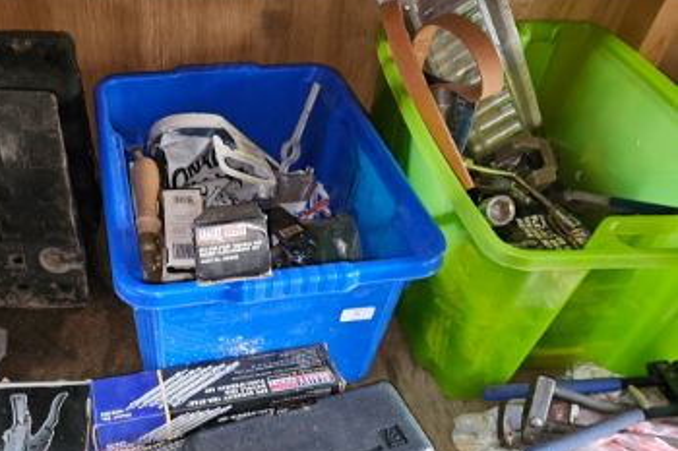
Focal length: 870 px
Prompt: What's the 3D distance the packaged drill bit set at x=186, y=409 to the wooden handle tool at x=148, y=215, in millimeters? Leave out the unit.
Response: 243

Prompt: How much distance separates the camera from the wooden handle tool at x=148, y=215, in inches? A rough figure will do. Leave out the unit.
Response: 39

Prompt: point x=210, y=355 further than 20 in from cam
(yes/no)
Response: Yes

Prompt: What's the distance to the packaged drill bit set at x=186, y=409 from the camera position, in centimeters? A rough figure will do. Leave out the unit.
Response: 88

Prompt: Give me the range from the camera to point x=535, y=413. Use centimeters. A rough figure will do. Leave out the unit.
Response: 92

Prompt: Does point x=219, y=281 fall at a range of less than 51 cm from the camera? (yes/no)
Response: No

